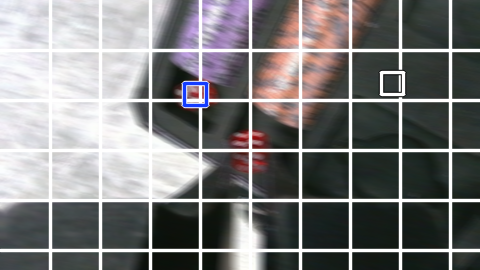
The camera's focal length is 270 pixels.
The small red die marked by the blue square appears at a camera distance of 17 centimeters.
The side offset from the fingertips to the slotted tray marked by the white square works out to 7 centimeters to the right.
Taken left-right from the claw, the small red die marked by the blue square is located 4 centimeters to the left.
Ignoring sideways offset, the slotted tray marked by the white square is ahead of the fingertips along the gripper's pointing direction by 2 centimeters.
